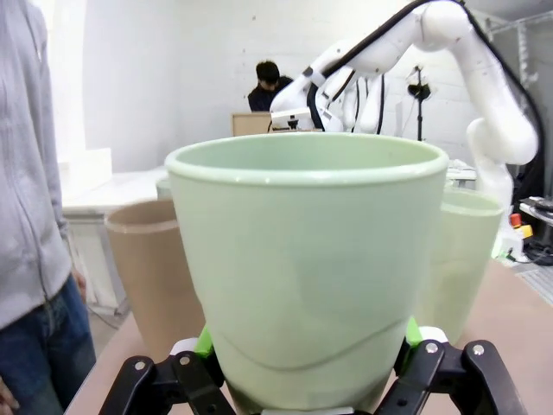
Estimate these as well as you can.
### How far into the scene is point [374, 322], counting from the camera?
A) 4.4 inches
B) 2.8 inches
B

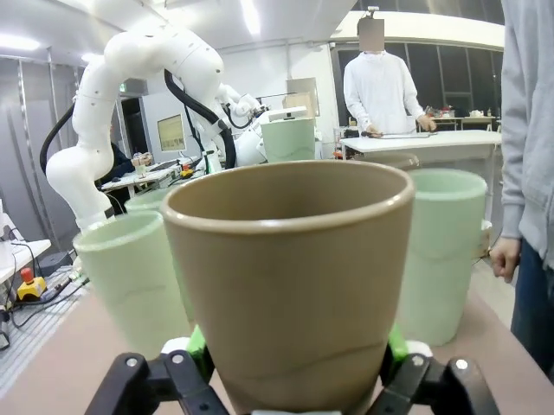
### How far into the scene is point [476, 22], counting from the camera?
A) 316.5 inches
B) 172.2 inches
B

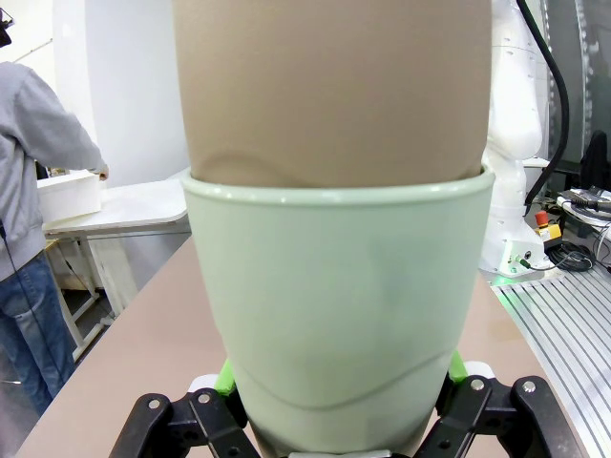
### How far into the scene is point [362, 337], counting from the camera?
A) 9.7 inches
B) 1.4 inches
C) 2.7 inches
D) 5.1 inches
C

